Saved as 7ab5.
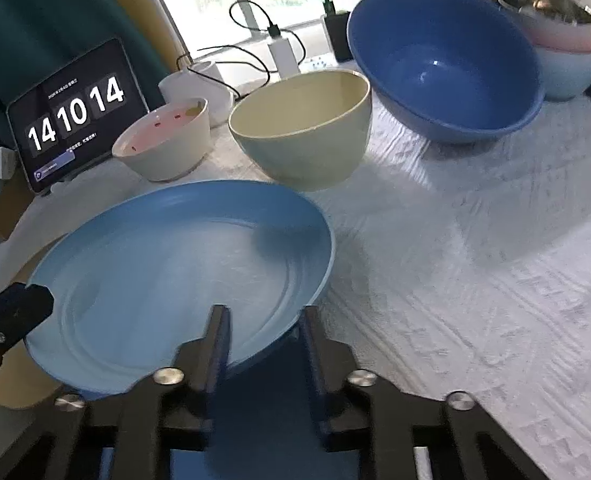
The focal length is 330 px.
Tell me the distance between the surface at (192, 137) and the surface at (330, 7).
About 24.3 cm, straight-line.
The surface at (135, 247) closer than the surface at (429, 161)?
yep
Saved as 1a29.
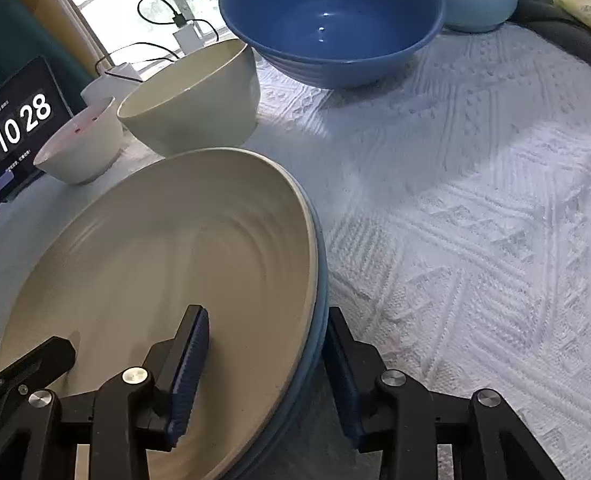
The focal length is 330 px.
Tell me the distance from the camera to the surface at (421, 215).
About 15.0 cm from the camera.
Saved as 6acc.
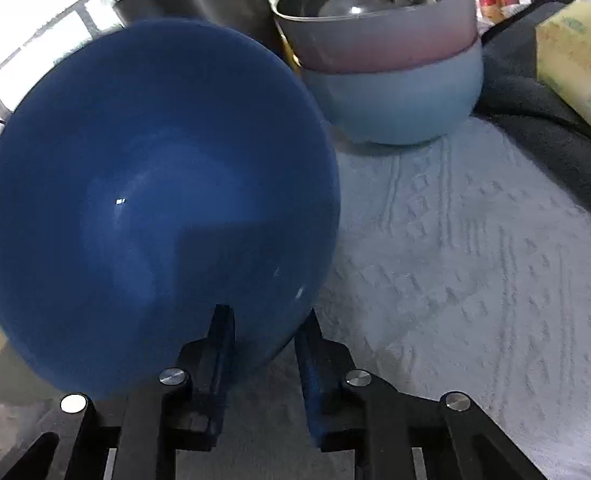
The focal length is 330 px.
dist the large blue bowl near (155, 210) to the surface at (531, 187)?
~20.7 cm
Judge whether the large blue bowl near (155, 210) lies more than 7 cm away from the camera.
yep
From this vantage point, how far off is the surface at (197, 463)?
Around 11.6 cm.
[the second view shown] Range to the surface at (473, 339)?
The depth is 10.7 cm.
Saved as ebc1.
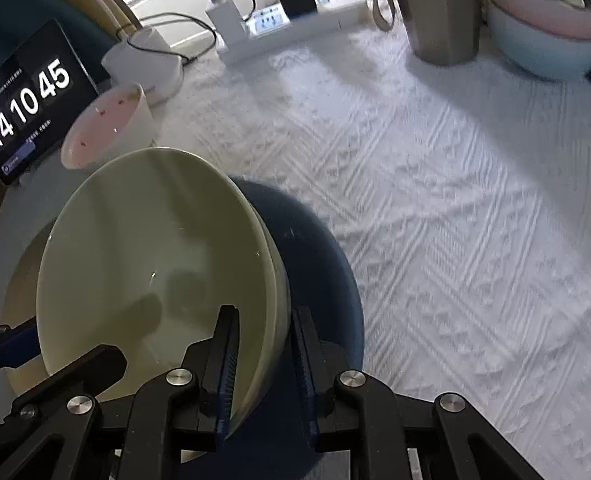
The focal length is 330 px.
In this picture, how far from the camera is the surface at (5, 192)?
Depth: 41.8 cm.
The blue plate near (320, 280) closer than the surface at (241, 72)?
yep
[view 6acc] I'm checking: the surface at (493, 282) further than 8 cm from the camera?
yep
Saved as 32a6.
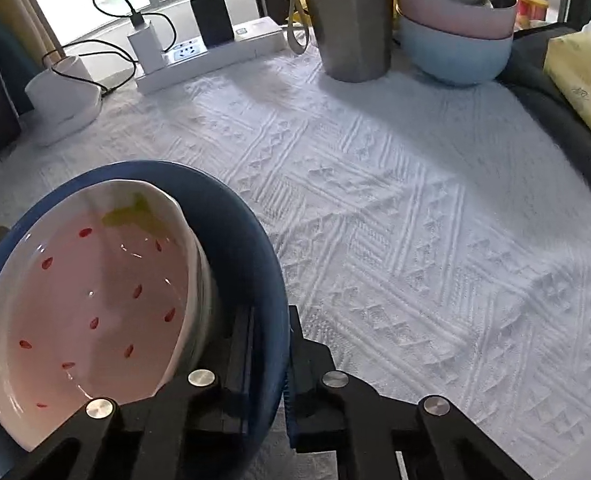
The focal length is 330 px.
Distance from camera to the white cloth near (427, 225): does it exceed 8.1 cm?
yep
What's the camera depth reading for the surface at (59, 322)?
Roughly 13.6 cm from the viewpoint.
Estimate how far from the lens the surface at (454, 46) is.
The depth is 21.9 cm.
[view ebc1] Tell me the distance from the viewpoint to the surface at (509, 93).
About 22.2 cm from the camera.
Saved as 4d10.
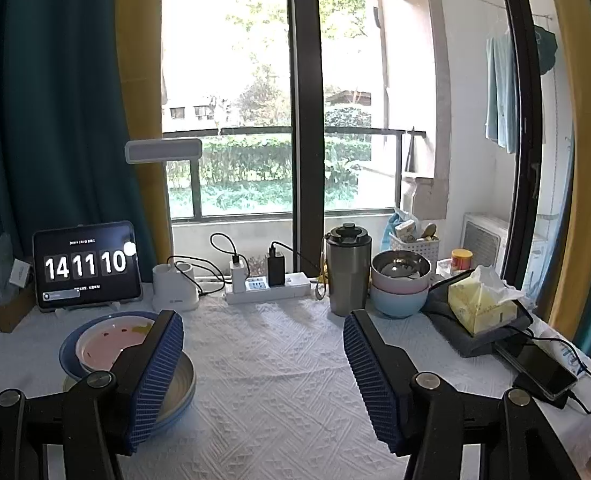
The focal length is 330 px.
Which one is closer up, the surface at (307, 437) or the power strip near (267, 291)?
That would be the surface at (307, 437).
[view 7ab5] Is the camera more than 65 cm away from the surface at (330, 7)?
nope
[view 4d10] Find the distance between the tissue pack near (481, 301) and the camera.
The tissue pack near (481, 301) sits about 50.2 cm away.
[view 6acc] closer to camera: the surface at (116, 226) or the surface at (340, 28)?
The surface at (340, 28), it seems.
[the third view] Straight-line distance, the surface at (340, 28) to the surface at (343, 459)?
They're about 17.8 cm apart.
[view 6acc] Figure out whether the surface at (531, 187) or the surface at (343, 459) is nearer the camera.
It looks like the surface at (343, 459) is nearer.
